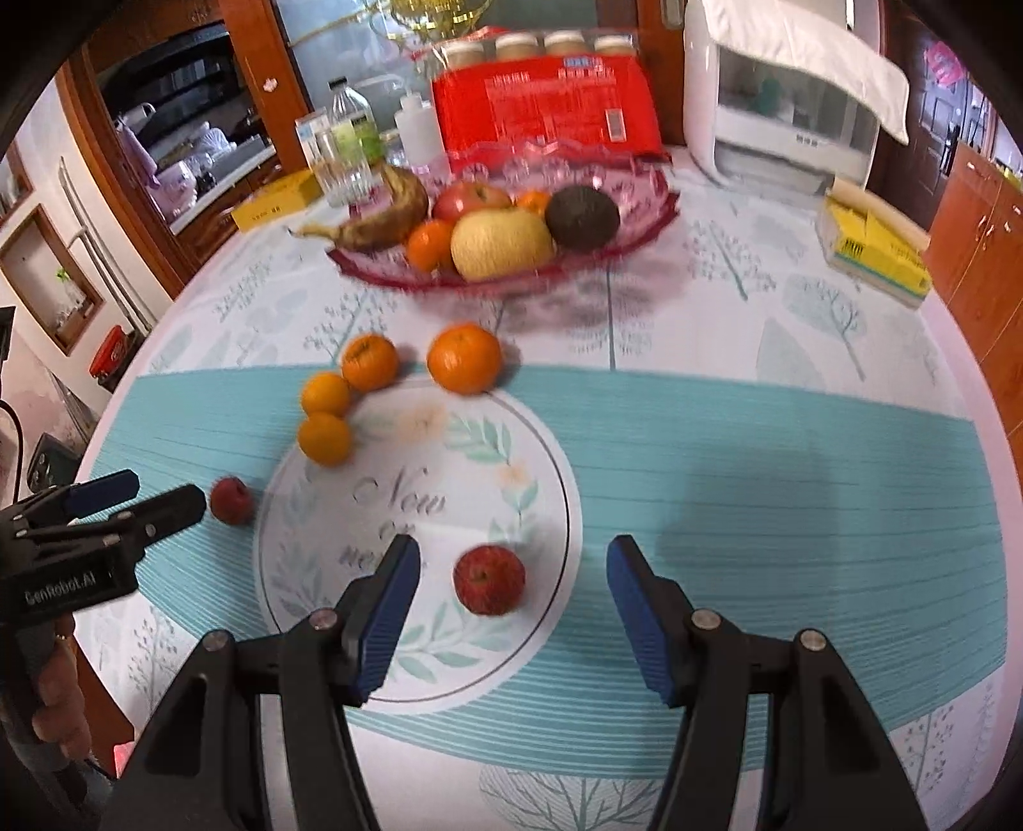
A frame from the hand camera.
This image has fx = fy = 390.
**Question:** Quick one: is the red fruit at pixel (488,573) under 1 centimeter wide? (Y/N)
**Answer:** N

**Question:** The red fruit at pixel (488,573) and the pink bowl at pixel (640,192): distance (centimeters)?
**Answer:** 30.7 centimeters

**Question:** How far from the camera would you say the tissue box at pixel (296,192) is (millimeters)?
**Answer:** 469 millimeters

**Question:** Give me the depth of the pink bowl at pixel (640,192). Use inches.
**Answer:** 10.4 inches

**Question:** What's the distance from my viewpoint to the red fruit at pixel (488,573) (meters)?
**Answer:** 0.160 meters

